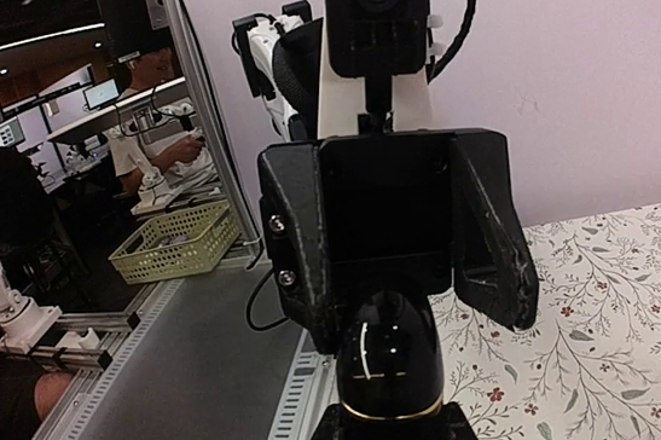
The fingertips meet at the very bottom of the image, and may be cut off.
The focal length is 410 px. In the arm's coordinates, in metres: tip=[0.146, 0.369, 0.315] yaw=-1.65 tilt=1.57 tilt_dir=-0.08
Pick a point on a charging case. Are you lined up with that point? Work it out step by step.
Charging case: pixel (387, 381)
Going straight down, the gripper lands at: (394, 420)
Offset right in the image ~ 0.004 m
Offset up in the image ~ -0.010 m, after correcting for the viewing angle (in raw pixels, the point is above the landing spot)
Image right, in the arm's axes = (cos(yaw), sin(yaw)) = (cos(-1.65), sin(-1.65)) = (-0.079, -0.997)
Image up, in the arm's axes = (-sin(yaw), cos(yaw)) = (0.997, -0.079)
Move = offset right * image right + offset up * image up = 0.004 * (-0.079, -0.997) + (-0.010) * (0.997, -0.079) = (-0.010, -0.003) m
Target = tip + move = (0.146, 0.369) + (-0.010, -0.003) = (0.136, 0.366) m
Length of the move = sqrt((-0.010)**2 + (-0.003)**2) = 0.010 m
Lined up (within 0.02 m)? 0.010 < 0.02, so yes
